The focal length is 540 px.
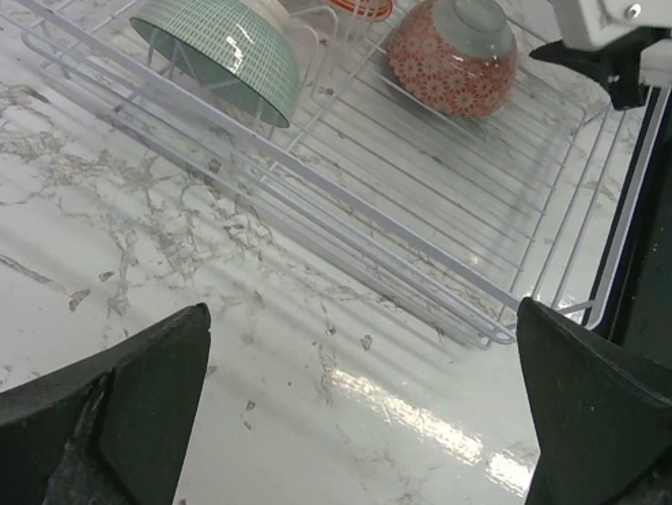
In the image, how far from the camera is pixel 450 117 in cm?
46.3

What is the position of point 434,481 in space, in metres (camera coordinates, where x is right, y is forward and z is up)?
(0.062, 0.330, -0.143)

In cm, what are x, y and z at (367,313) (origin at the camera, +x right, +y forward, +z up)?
(2.2, 36.9, -4.2)

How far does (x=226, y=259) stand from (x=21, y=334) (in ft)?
0.42

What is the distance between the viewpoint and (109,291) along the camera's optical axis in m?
0.34

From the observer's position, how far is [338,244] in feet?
1.27

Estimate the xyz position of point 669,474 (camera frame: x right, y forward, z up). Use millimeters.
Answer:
(46, 71, -31)

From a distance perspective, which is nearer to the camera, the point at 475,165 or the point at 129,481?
the point at 129,481

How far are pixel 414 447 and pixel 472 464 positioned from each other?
0.133ft

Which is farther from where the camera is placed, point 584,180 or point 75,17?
point 584,180

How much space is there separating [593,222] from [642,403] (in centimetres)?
41.1

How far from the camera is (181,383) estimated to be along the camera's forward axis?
5.06 inches

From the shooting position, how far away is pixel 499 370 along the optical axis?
0.37 m

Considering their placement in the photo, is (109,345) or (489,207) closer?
(109,345)

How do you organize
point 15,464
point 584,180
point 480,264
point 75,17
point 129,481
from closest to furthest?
point 15,464 → point 129,481 → point 480,264 → point 75,17 → point 584,180

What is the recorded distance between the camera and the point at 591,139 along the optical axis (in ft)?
1.60

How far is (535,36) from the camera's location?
535 mm

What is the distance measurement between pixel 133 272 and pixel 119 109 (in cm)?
13.3

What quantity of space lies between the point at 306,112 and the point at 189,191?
0.386 ft

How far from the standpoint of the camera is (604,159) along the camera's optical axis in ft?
1.58

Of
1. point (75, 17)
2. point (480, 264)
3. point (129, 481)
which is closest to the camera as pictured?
point (129, 481)

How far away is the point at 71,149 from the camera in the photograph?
0.38m
